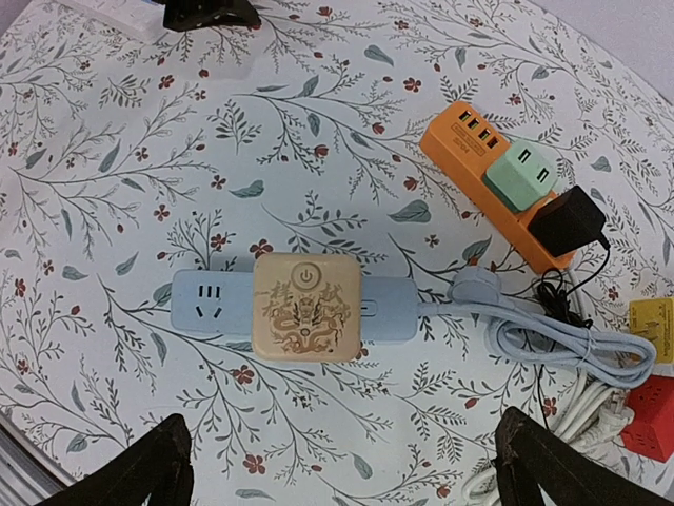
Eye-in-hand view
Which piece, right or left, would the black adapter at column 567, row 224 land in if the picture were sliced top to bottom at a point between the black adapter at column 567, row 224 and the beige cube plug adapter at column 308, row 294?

right

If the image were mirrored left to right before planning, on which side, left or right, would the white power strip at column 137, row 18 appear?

right

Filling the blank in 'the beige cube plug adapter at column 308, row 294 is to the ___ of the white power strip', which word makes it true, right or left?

right

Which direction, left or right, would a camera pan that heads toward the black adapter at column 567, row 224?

right

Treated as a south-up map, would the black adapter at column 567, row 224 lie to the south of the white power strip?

no

